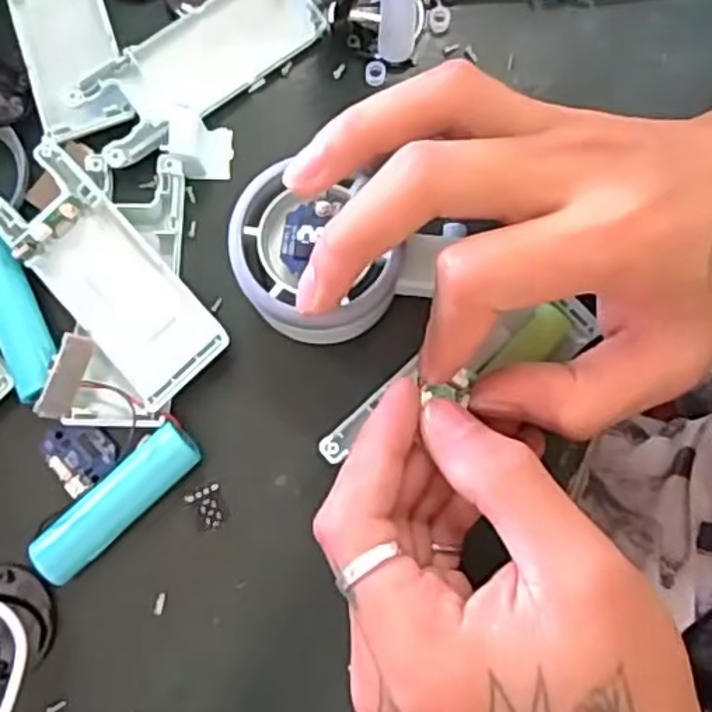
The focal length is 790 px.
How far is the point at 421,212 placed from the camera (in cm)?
22.2

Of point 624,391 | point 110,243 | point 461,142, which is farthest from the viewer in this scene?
point 110,243

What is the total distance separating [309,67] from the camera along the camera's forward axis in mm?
315

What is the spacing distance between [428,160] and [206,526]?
0.161m

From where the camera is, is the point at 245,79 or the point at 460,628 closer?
the point at 460,628

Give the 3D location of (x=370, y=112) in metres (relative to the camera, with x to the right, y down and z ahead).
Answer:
(0.004, -0.071, 0.222)

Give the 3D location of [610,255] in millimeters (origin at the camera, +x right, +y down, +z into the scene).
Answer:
(68, -29, 217)

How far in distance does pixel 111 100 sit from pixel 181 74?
0.030 m

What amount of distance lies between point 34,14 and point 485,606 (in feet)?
0.941

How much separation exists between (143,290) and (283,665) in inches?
5.68

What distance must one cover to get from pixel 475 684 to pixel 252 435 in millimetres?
124

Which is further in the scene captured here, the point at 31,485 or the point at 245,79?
the point at 31,485

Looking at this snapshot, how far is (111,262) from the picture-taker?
0.963ft

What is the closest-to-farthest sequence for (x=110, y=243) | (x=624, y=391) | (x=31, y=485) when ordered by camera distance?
(x=624, y=391)
(x=110, y=243)
(x=31, y=485)

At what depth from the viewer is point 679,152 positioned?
242 mm

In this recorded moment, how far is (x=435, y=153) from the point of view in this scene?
0.216 metres

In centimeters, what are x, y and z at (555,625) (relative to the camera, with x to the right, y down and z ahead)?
(5.2, 6.9, 22.4)

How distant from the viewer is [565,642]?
22.2cm

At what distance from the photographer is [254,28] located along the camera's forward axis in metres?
0.310

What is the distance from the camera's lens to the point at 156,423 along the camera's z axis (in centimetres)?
29.0

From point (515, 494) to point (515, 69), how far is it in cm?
17.7

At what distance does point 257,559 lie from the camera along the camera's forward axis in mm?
298

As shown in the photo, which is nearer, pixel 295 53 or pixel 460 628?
pixel 460 628
